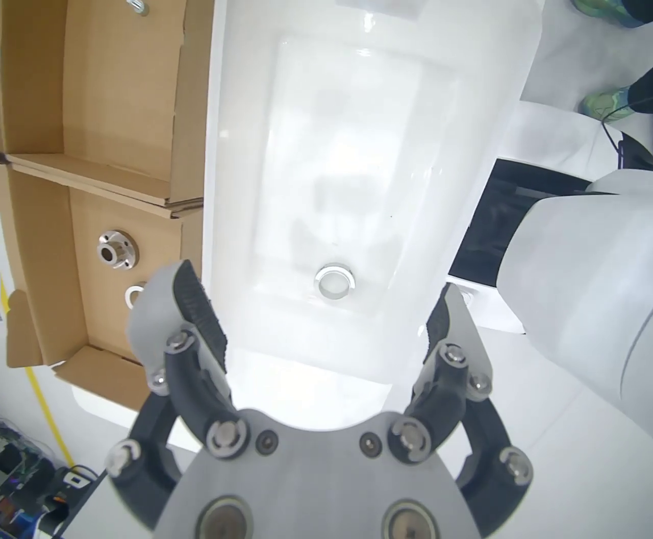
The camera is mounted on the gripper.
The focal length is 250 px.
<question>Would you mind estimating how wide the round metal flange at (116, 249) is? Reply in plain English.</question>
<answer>Probably around 5 cm.</answer>
